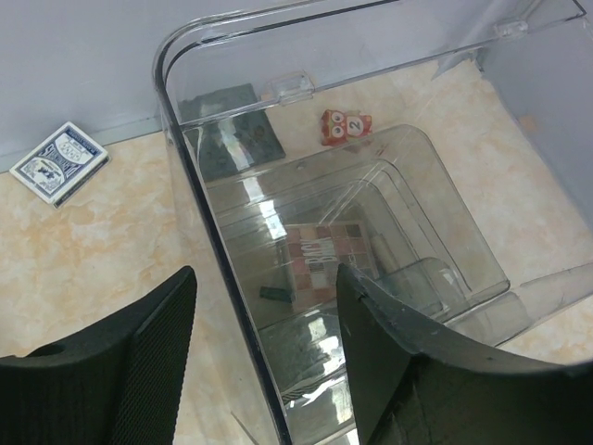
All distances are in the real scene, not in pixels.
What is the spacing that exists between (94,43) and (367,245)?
14.73 inches

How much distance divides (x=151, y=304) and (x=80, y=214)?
406mm

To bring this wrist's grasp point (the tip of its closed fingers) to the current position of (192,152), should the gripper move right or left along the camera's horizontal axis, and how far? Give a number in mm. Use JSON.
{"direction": "left", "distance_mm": 27}

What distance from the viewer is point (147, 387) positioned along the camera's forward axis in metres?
0.09

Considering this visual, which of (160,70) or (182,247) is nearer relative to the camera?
(160,70)

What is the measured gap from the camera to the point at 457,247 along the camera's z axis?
1.281 ft

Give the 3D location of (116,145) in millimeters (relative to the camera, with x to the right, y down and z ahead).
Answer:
(-226, -97, 484)

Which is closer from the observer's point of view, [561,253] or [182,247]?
[182,247]

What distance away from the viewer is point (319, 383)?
43.7 cm

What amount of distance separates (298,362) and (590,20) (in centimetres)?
37.3

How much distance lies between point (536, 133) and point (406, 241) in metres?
0.35

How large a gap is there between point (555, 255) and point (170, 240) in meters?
0.52

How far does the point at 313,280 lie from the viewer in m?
0.48

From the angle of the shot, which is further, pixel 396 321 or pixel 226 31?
pixel 226 31

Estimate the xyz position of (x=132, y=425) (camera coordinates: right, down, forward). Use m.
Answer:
(-0.032, 0.040, 0.075)

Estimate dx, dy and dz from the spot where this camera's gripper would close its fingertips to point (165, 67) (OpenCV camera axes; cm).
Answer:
(-4.2, -8.3, 1.1)

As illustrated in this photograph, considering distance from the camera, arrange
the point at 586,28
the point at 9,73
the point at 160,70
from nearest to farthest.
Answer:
the point at 160,70 < the point at 586,28 < the point at 9,73

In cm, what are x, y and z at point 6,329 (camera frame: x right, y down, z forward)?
(-30.0, 11.1, 38.8)

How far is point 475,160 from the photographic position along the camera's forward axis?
0.60m

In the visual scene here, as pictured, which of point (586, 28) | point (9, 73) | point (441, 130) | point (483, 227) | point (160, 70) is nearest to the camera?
point (160, 70)

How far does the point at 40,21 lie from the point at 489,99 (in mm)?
620

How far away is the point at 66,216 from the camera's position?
440 mm

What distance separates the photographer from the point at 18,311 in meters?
0.40

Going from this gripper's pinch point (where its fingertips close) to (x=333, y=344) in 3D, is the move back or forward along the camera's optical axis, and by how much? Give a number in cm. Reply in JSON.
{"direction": "forward", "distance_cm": 30.7}

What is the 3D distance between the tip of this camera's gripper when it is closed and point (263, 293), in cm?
31.7

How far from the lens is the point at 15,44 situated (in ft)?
1.16

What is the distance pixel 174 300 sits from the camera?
0.359ft
